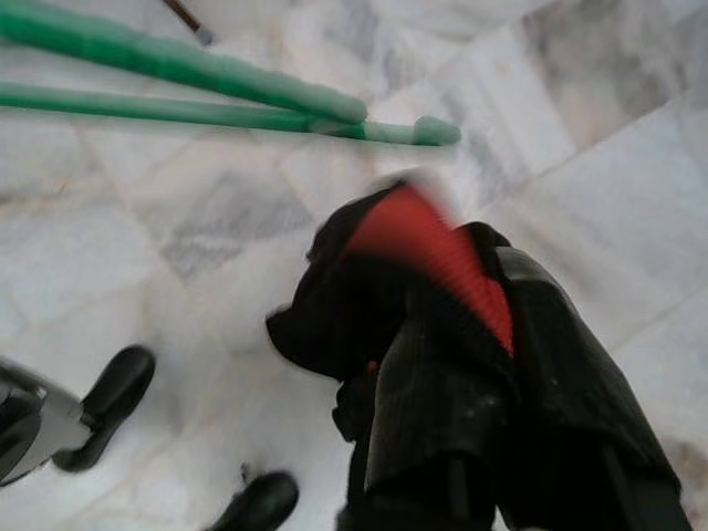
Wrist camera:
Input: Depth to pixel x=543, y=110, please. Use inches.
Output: I'd say 34.1 in.
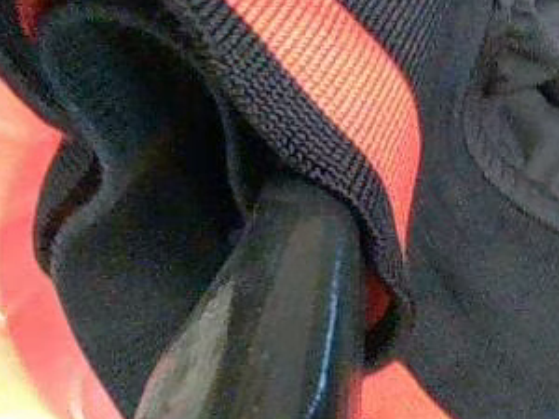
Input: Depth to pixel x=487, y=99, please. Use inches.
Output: I'd say 7.0 in.
